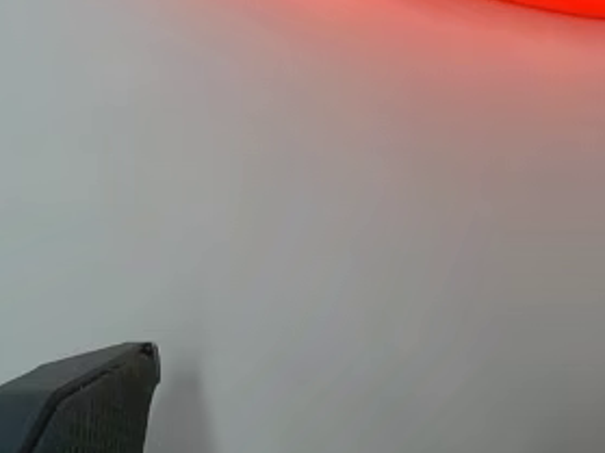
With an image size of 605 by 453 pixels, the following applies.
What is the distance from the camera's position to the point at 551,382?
0.103 metres

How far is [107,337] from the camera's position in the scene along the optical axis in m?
0.116

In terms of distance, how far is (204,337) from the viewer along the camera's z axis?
114mm

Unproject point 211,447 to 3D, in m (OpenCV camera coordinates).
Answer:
(-0.011, 0.027, 0.102)

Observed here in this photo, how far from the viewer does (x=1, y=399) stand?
0.078 metres

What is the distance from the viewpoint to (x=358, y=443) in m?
0.101

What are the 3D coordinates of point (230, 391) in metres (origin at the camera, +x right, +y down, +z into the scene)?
(-0.009, 0.021, 0.108)

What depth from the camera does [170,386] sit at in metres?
0.109

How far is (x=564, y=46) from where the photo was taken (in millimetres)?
162

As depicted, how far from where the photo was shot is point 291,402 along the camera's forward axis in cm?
10.6

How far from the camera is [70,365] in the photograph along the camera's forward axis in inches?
3.64

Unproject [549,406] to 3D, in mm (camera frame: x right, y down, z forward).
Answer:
(30, 22, 101)
